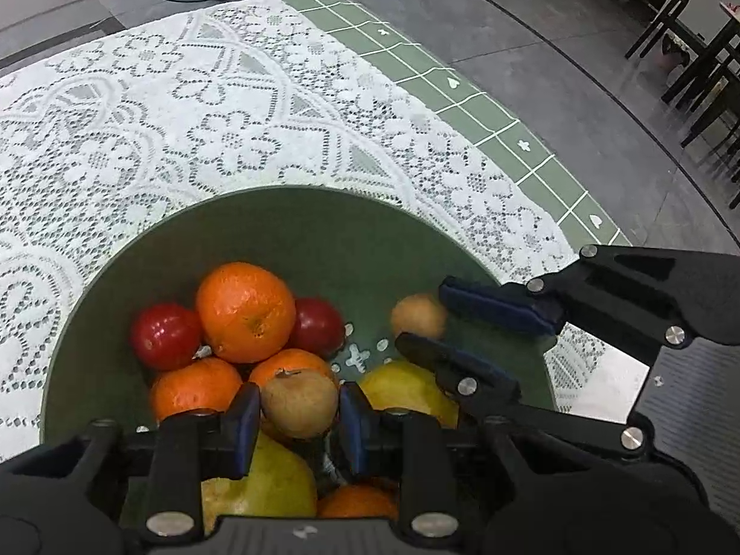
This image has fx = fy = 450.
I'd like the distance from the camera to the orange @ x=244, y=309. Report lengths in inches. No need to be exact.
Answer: 7 in
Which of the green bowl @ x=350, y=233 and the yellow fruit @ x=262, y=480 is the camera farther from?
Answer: The green bowl
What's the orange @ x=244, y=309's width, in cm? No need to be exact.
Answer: 4 cm
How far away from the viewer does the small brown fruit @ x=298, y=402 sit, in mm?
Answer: 143 mm
